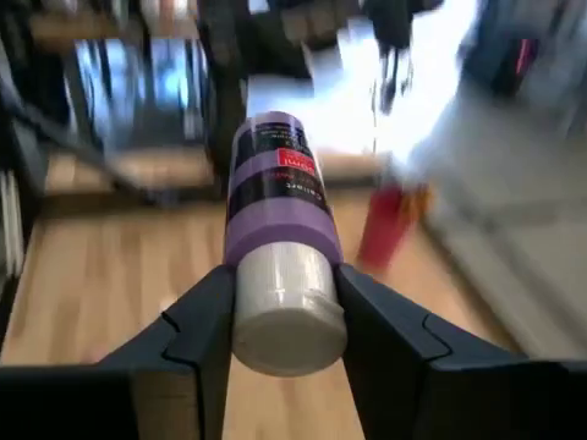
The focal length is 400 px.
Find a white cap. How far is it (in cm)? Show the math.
Pixel: (289, 324)
Opposite edges: (289, 242), (289, 375)
Size in the image = 375 - 242 = 133 px
True size: about 3.1 cm
Depth = focal length * true size / size in the image = 400 * 3.1 / 133 = 9.3 cm
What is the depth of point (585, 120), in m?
2.819
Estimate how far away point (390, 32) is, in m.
0.265
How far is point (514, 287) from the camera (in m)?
1.809
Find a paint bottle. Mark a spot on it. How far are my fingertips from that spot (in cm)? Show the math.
Where the fingertips would meet: at (292, 284), depth: about 10.9 cm
Paint bottle: at (284, 254), depth: about 9.4 cm
Forward = object depth - fingertip depth = 9.4 - 10.9 = -1.5 cm
Right of the fingertips: about -0.3 cm
Down from the fingertips: about -0.9 cm
Total distance = sqrt(forward^2 + right^2 + down^2) = sqrt((-1.5)^2 + (-0.3)^2 + (-0.9)^2) = 1.8 cm
